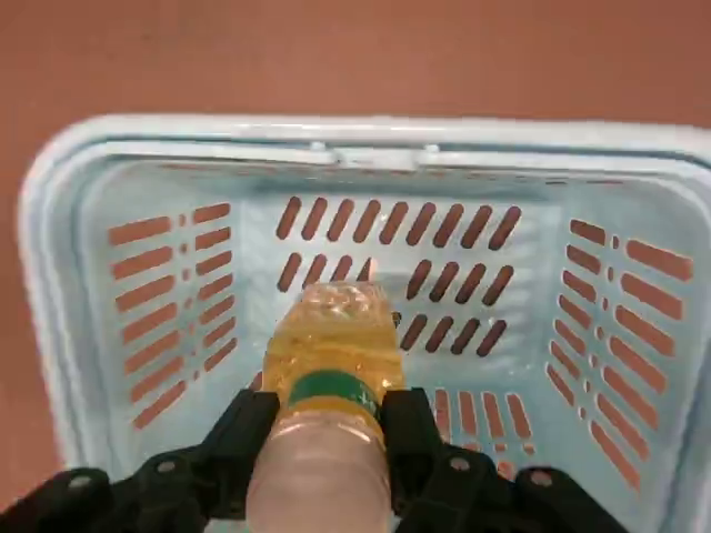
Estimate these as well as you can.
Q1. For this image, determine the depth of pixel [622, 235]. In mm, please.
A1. roughly 243 millimeters

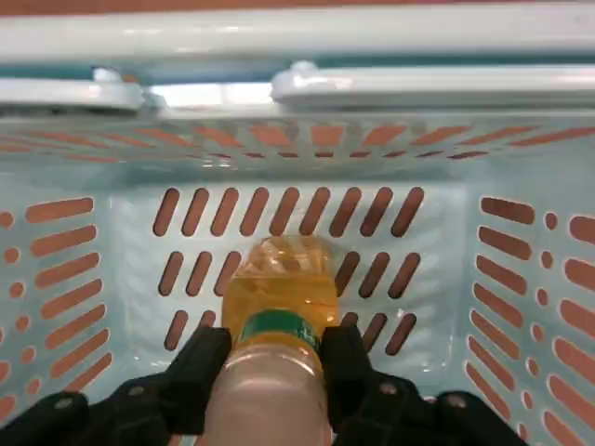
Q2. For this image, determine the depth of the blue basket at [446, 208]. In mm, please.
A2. roughly 251 millimeters

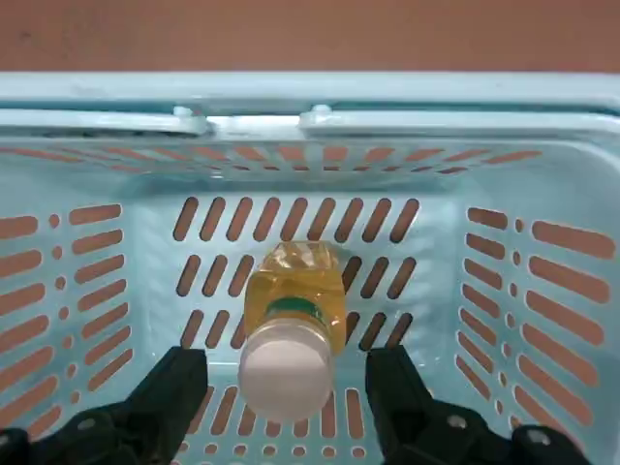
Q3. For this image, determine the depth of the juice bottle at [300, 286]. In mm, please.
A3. roughly 203 millimeters

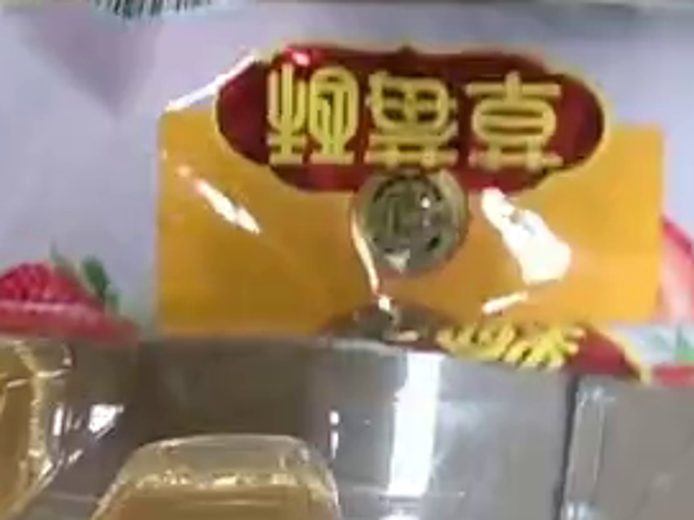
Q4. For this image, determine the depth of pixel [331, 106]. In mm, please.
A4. roughly 165 millimeters

